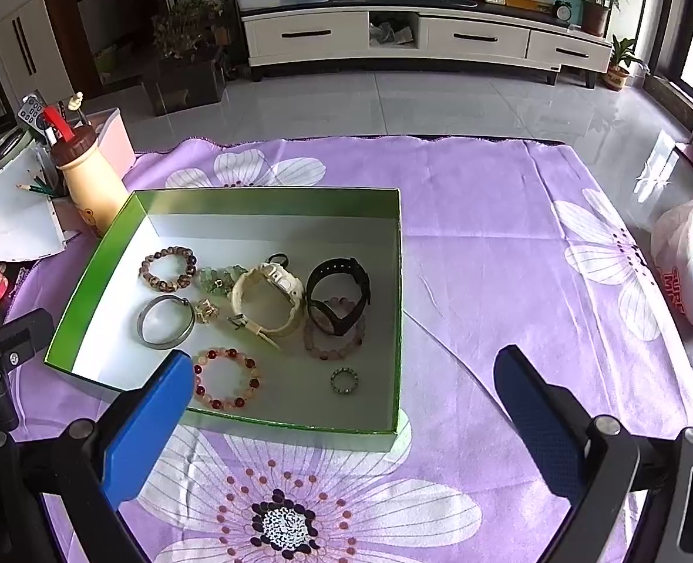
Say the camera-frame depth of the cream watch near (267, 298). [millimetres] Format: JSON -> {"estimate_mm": 328}
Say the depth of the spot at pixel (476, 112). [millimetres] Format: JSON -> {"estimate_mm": 1383}
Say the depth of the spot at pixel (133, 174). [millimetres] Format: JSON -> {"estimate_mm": 467}
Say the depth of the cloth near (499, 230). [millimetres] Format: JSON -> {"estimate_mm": 371}
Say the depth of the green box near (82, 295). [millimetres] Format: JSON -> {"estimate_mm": 261}
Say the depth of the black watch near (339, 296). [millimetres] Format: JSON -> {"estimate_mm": 327}
